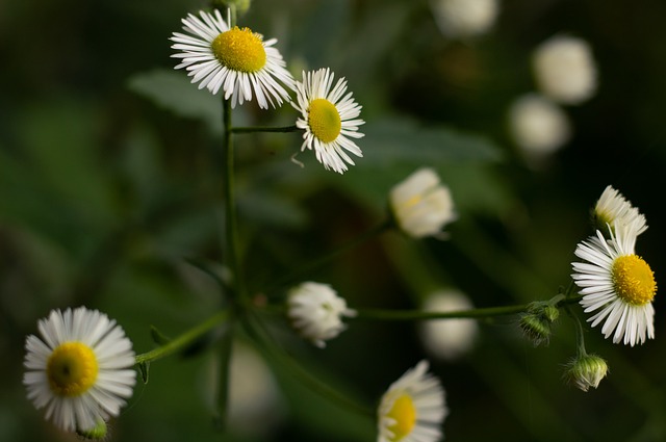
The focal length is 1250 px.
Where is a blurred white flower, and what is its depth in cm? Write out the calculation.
Position in the image: (421, 204)
Endpoints: (414, 172), (430, 235)
Apparent span = √((430 − 414)² + (235 − 172)²) = 65 px
True span ≈ 1.0 cm
Distance from the camera = focal length × true span ÷ apparent span = 1250 × 1.0 ÷ 65 = 19.2 cm
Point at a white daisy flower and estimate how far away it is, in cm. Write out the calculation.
Position in the image: (617, 285)
Endpoints: (599, 231), (633, 345)
Apparent span = √((633 − 599)² + (345 − 231)²) = 119 px
True span ≈ 1.5 cm
Distance from the camera = focal length × true span ÷ apparent span = 1250 × 1.5 ÷ 119 = 15.8 cm
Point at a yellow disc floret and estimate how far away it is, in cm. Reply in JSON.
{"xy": [72, 369], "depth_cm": 14.8}
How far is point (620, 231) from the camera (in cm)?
16.4
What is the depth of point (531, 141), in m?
0.286
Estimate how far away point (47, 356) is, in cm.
14.9
